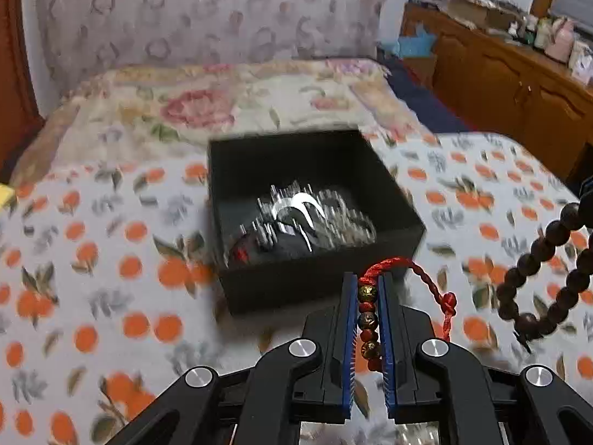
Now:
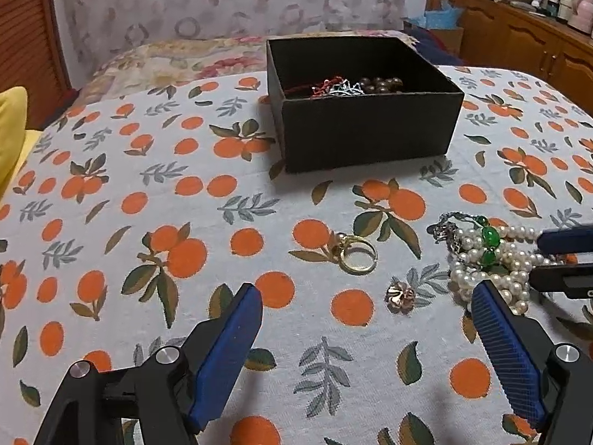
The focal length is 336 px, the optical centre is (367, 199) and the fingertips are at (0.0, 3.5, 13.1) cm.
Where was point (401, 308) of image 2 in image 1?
out of view
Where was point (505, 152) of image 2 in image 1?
[470, 266]
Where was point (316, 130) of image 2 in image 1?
[254, 282]
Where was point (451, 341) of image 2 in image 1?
out of view
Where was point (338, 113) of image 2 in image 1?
[278, 272]
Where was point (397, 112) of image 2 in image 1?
[346, 260]
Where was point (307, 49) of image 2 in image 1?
[252, 151]
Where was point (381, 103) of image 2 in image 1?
[325, 257]
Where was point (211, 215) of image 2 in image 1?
[160, 365]
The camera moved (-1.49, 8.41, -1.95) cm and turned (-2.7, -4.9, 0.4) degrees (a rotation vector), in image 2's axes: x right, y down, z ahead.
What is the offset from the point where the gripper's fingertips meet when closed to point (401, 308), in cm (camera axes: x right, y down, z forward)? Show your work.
In image 1: out of view, so can't triangulate
Estimated depth: about 16.3 cm
Right of the camera: about 1.7 cm
Down from the camera: about 5.5 cm
From the fingertips = (right, down, depth) - fingertips = (1.7, 5.5, 16.3) - (0.0, 3.5, 13.1) = (1.7, 2.0, 3.2) cm
If I closed now, would that point be between the fingertips? no
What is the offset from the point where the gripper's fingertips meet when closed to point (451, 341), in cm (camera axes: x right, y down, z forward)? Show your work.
In image 1: out of view, so can't triangulate
Estimated depth: about 15.2 cm
Right of the camera: about 4.1 cm
Down from the camera: about 7.0 cm
From the fingertips = (right, down, depth) - fingertips = (4.1, 7.0, 15.2) - (0.0, 3.5, 13.1) = (4.1, 3.5, 2.1) cm
If I closed now, would that point be between the fingertips? no
